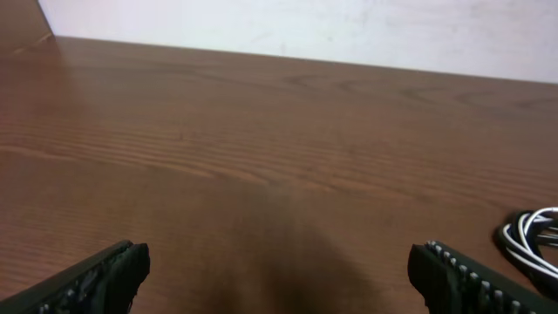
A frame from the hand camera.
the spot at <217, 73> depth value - 50 centimeters
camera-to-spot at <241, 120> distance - 40 centimeters
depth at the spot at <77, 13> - 56 centimeters
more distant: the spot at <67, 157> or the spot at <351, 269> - the spot at <67, 157>
